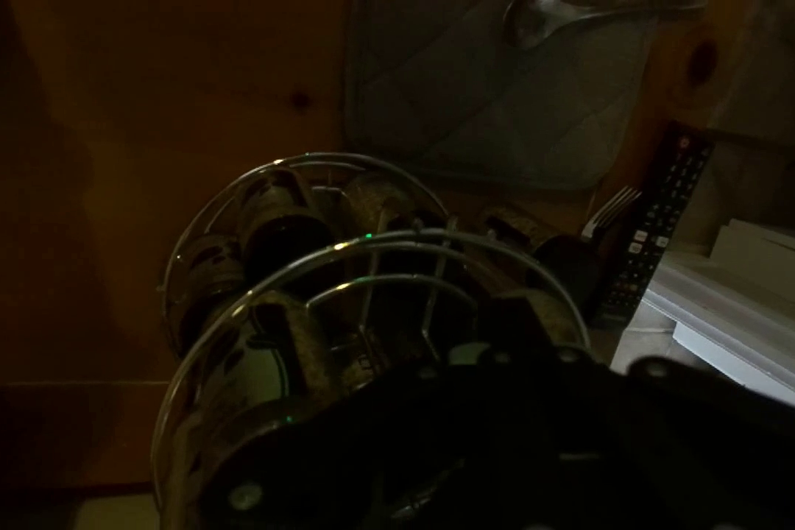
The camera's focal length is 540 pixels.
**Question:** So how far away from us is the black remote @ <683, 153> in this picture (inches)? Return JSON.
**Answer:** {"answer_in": 15.6}

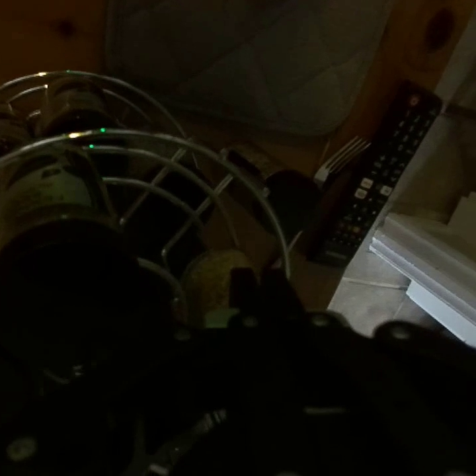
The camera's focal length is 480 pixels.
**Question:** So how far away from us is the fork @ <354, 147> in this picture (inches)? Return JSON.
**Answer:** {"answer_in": 16.1}

